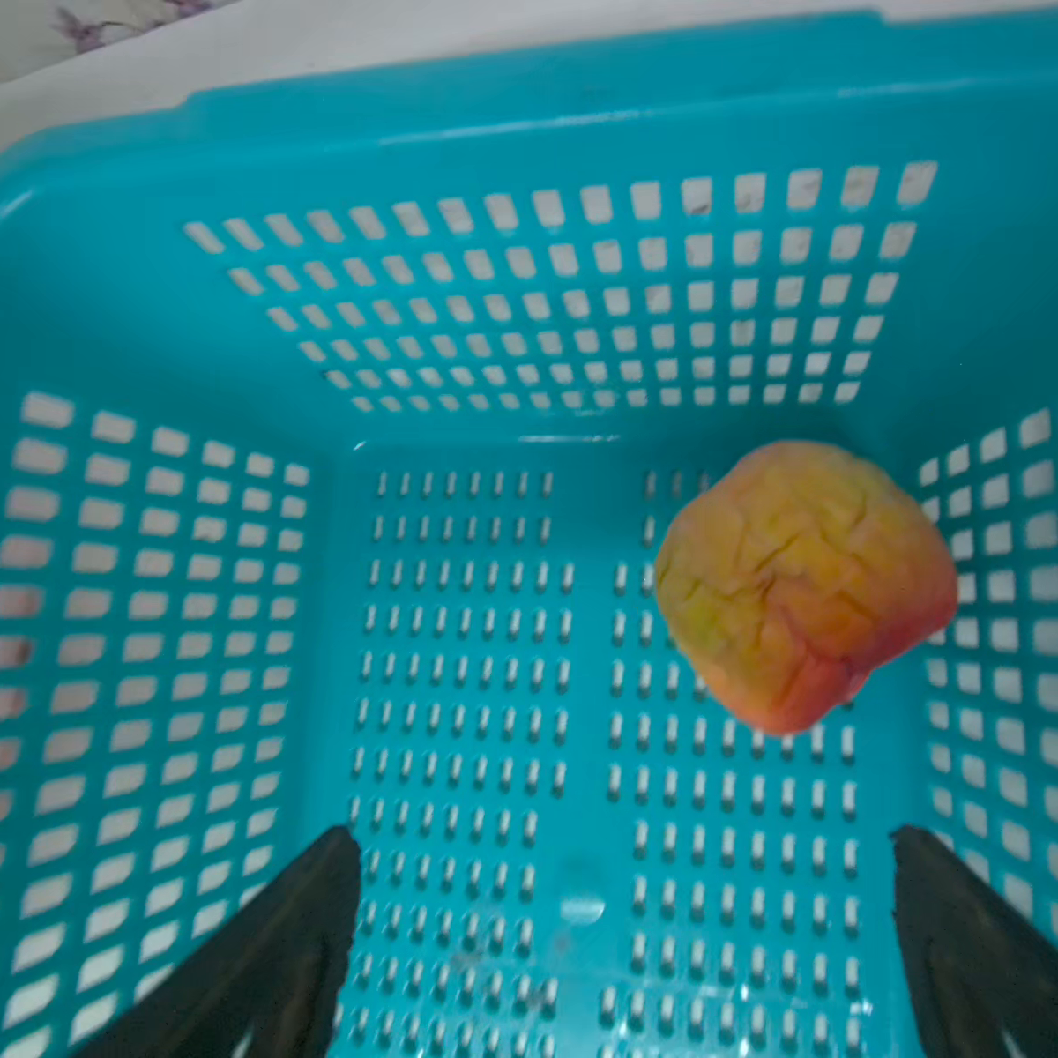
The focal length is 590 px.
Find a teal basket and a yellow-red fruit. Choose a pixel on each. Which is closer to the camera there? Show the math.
Teal basket: at (342, 358), depth ≈ 18.1 cm
Yellow-red fruit: at (807, 575), depth ≈ 13.0 cm
Depths: 13.0 < 18.1
Closer to the camera: yellow-red fruit
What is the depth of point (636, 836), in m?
0.19
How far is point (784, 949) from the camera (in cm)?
17.6
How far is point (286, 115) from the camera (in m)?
0.12
